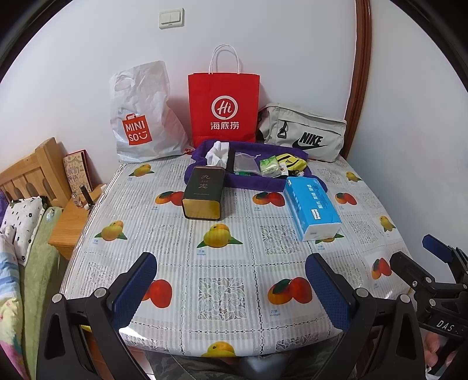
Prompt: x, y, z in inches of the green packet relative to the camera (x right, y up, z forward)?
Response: (4.4, 4.0, 19.1)

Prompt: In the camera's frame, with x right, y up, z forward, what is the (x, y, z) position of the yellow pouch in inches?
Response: (7.3, 4.6, 20.1)

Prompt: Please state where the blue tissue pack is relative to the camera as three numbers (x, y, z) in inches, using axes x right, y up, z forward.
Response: (6.6, -0.4, 13.6)

